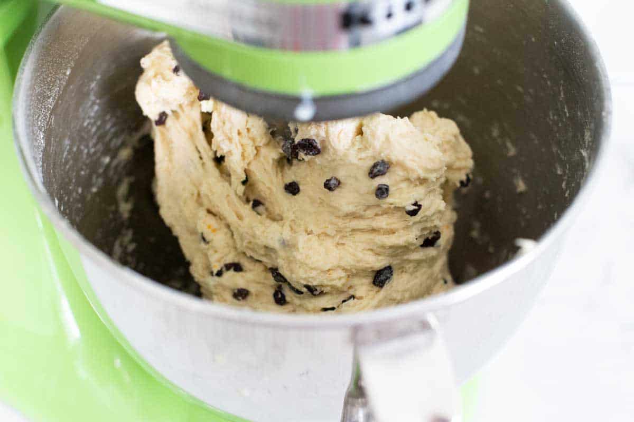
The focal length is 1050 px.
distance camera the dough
43.1 centimeters
